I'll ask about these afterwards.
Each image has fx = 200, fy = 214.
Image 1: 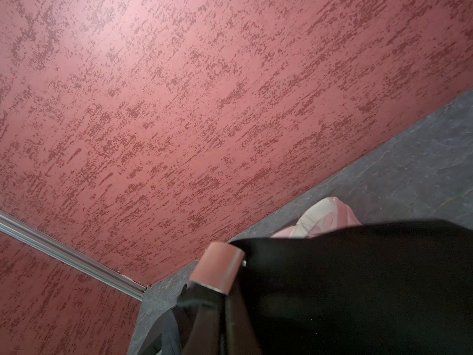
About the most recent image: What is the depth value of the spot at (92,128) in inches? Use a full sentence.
The distance from the camera to the spot at (92,128) is 17.0 in.
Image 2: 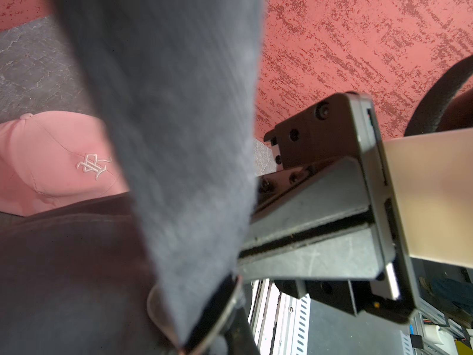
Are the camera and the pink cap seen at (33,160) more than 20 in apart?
No.
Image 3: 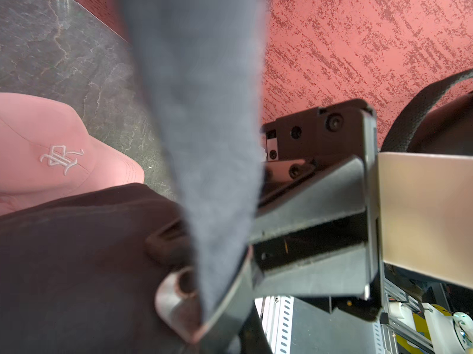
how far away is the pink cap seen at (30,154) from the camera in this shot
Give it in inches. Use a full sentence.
The pink cap seen at (30,154) appears at a camera distance of 10.9 in.
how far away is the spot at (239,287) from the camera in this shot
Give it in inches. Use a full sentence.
Along the camera's viewing axis, the spot at (239,287) is 2.4 in out.
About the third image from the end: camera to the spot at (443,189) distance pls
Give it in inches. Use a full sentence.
The camera is separated from the spot at (443,189) by 14.7 in.
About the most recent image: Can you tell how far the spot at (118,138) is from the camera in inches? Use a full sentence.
As far as I can tell, the spot at (118,138) is 16.1 in from the camera.
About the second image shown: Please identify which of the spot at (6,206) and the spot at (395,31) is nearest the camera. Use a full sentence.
When the spot at (6,206) and the spot at (395,31) are compared by distance to the camera, the closer is the spot at (6,206).
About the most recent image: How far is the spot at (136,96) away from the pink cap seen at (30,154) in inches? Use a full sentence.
The 3D distance between the spot at (136,96) and the pink cap seen at (30,154) comes to 10.0 in.
